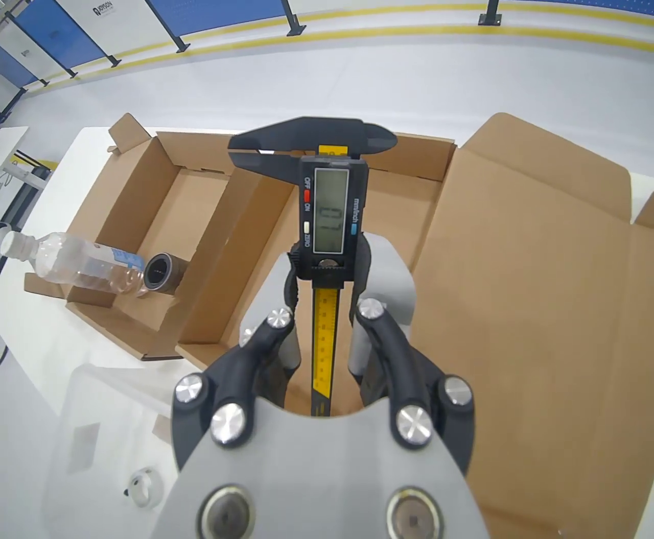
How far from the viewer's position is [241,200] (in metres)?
0.31

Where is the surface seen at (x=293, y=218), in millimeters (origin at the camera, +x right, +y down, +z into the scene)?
(-46, -60, 352)

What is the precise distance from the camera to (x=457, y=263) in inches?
8.55

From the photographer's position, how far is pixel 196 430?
0.200 ft

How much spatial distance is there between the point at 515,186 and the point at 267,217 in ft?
0.95

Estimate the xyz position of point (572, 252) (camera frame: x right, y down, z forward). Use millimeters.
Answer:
(233, -8, 218)

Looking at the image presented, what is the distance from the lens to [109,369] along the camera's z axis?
10.61 inches

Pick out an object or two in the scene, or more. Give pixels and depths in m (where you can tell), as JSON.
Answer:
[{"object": "black digital caliper", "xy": [329, 214], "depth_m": 0.110}, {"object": "white ring", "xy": [143, 488]}]

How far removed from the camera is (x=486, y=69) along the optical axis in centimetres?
128.3

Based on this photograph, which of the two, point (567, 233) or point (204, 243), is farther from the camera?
point (204, 243)

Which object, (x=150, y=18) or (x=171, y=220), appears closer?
(x=171, y=220)

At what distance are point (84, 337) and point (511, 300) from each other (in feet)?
2.07

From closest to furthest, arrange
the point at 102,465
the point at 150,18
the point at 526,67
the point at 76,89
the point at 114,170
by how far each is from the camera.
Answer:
the point at 102,465
the point at 114,170
the point at 526,67
the point at 150,18
the point at 76,89

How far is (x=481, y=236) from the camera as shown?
8.75 inches

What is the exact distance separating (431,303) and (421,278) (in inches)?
0.88

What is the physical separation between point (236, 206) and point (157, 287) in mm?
138

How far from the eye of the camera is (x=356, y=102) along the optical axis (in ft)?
4.85

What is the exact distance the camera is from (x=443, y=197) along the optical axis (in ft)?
0.76
